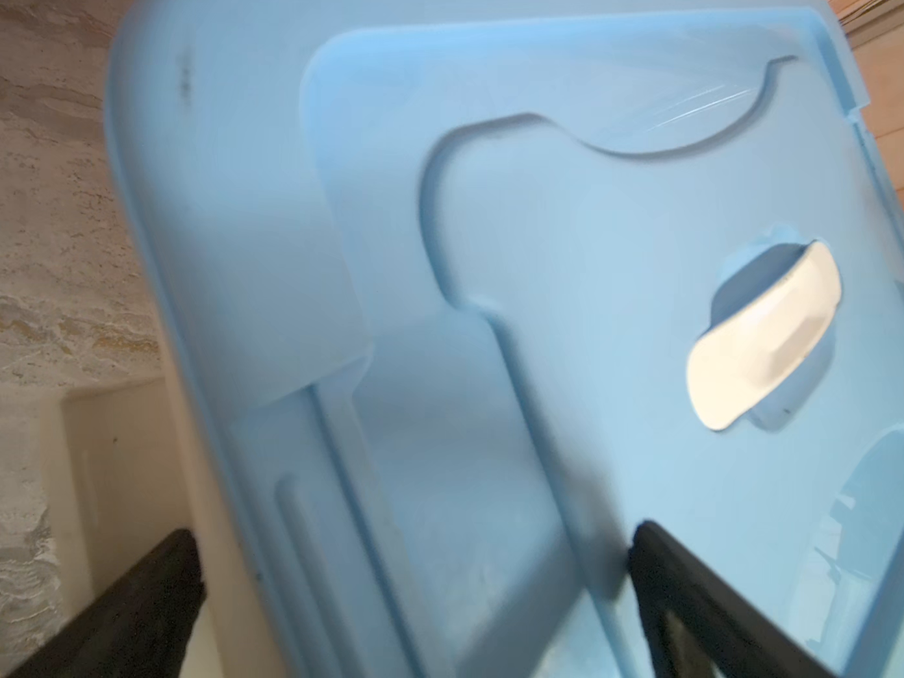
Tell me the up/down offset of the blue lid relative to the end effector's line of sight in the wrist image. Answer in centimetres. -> Up 7.0 cm.
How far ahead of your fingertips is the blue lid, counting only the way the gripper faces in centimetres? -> 3.4 cm.
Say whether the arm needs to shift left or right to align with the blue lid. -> Right.
